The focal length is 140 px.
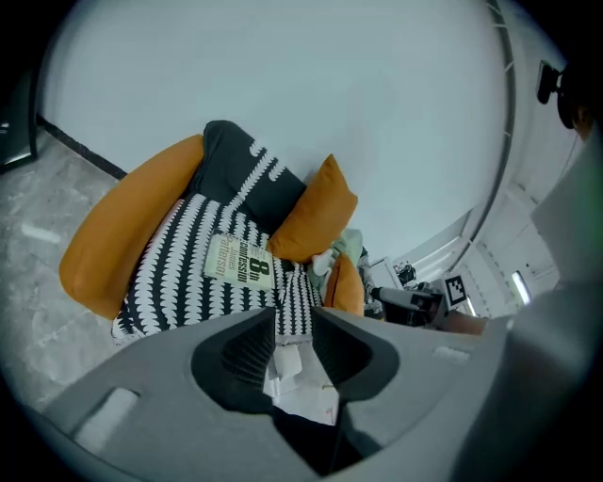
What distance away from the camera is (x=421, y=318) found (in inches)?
7.73

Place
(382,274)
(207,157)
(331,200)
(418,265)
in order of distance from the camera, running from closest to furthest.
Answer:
(207,157) → (331,200) → (382,274) → (418,265)

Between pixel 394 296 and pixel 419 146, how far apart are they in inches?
38.09

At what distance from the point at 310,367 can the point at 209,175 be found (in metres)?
1.38

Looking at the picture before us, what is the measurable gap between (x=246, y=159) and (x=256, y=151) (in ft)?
0.19

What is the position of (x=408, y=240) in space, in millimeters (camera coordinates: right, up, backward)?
(1237, -3, -1413)

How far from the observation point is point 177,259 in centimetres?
32.4

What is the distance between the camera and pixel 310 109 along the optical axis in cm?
48.0

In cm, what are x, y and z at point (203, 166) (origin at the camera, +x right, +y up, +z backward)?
(-37.7, 28.9, -45.3)

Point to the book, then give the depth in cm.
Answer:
[242,260], 46.7 cm

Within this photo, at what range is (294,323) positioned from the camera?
1.793 ft

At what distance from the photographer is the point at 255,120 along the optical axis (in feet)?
1.56

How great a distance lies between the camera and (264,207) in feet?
2.23

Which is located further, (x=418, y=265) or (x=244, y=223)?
(x=418, y=265)

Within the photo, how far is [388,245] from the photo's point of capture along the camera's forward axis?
1.40m

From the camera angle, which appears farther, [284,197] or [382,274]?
[382,274]

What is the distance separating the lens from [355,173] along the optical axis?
29.18 inches

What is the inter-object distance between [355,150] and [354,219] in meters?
0.51
